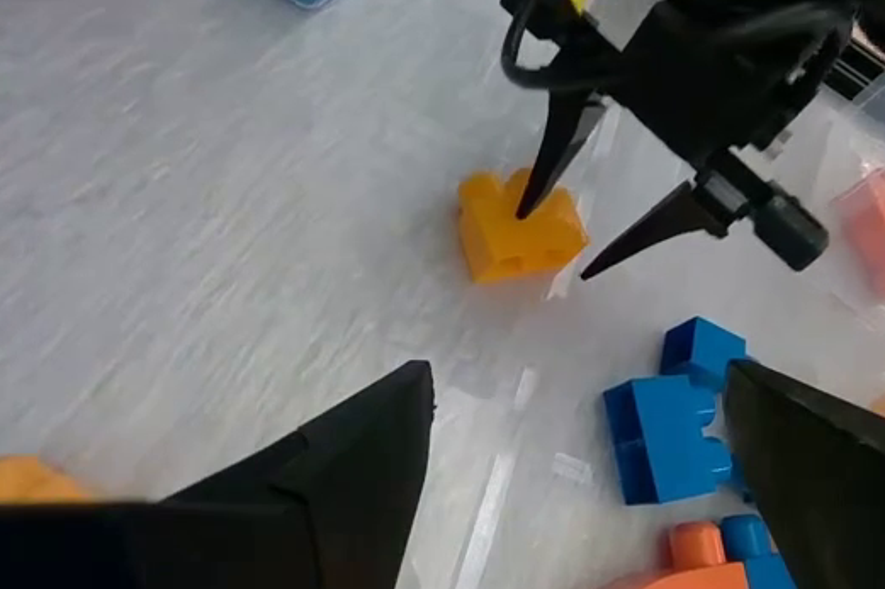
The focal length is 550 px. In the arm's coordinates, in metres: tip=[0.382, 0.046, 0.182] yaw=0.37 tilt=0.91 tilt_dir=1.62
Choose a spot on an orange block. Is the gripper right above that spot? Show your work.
Orange block: at (22, 481)
Where the gripper would land: (404, 502)
Offset right in the picture ≈ -0.139 m
Offset up in the picture ≈ -0.003 m
Picture right, in the arm's axes = (cos(yaw), sin(yaw)) = (cos(0.37), sin(0.37)) = (0.932, 0.362)
Picture up, in the arm's axes = (-sin(yaw), cos(yaw)) = (-0.362, 0.932)
Move = offset right × picture right + offset up × picture up = -0.139 × (0.932, 0.362) + (-0.003) × (-0.362, 0.932) = (-0.128, -0.053) m
New position = tip + move = (0.382, 0.046) + (-0.128, -0.053) = (0.254, -0.007) m
Length of the move = √((-0.128)² + (-0.053)²) = 0.139 m
Lined up (within 0.02 m)? 0.139 ≥ 0.02, so no
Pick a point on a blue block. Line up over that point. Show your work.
Blue block: at (671, 460)
Where the gripper would land: (404, 502)
Offset right in the picture ≈ 0.130 m
Offset up in the picture ≈ 0.023 m
Picture right, in the arm's axes = (cos(yaw), sin(yaw)) = (cos(0.37), sin(0.37)) = (0.932, 0.362)
Picture up, in the arm's axes = (-sin(yaw), cos(yaw)) = (-0.362, 0.932)
Move = offset right × picture right + offset up × picture up = 0.130 × (0.932, 0.362) + 0.023 × (-0.362, 0.932) = (0.113, 0.068) m
New position = tip + move = (0.382, 0.046) + (0.113, 0.068) = (0.495, 0.114) m
Length of the move = √(0.113² + 0.068²) = 0.132 m
Lined up before moving (within 0.02 m)? 0.132 ≥ 0.02, so no
